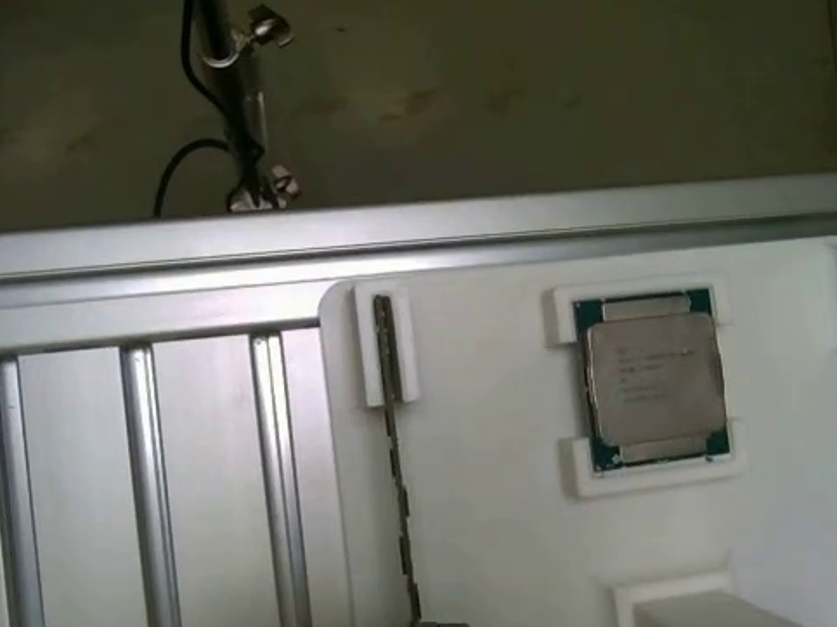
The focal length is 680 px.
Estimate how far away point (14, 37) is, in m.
1.037
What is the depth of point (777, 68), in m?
1.189
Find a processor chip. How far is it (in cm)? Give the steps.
Location: (650, 347)
Endpoints: (642, 297), (663, 462)
Apparent size = sqrt((663 - 642)**2 + (462 - 297)**2) = 166 px
Actual size ~ 5.1 cm
Distance = focal length * actual size / apparent size = 680 * 5.1 / 166 = 20.9 cm
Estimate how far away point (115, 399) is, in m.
0.207
